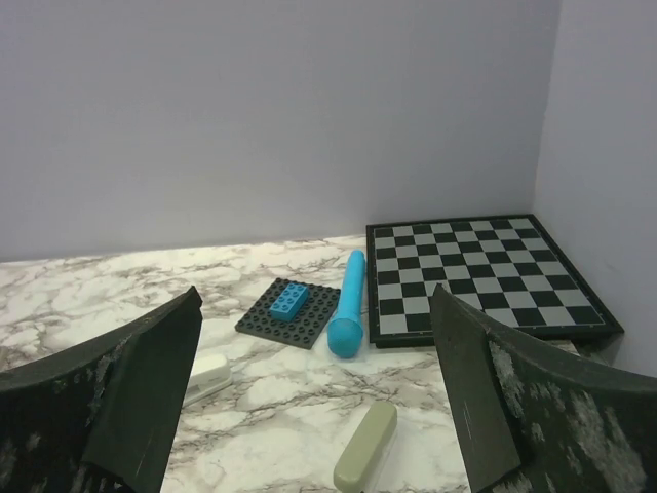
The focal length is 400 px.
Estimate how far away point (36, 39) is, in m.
0.650
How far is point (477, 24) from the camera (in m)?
0.610
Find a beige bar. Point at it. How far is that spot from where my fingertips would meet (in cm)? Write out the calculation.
Where the fingertips would meet: pixel (314, 302), depth ≈ 14.9 cm
Beige bar: pixel (366, 447), depth ≈ 38.1 cm
Ahead = object depth - fingertip depth = 38.1 - 14.9 = 23.2 cm
Right of the fingertips ≈ 4.0 cm
Down from the fingertips ≈ 16.9 cm
Total distance = √(ahead² + right² + down²) = √(23.2² + 4.0² + 16.9²) = 29.0 cm
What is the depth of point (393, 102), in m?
0.679
